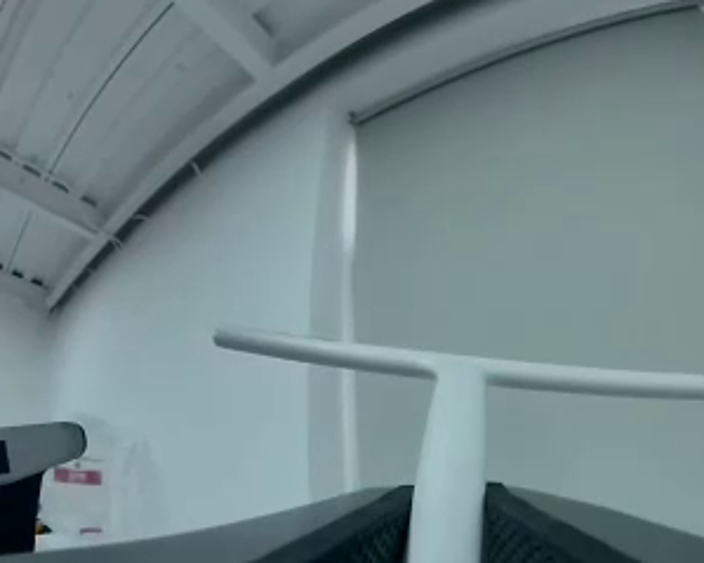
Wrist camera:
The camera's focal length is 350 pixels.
Q: Please determine how far apart the spot at pixel (x=314, y=250) and the blade at pixel (x=462, y=371) are. Give it in cm. A rough figure will do.
A: 97
Q: Work out whether the blade at pixel (x=462, y=371) or the spot at pixel (x=248, y=60) is the more distant one.
A: spot at pixel (x=248, y=60)
Q: How far does the spot at pixel (x=413, y=121) lie from the point of view of this shot? Give it in cm. A rough figure will do.
A: 133
Q: Could you estimate how far the spot at pixel (x=314, y=250) is from the camera? Give it in cm. A rough figure will do.
A: 109
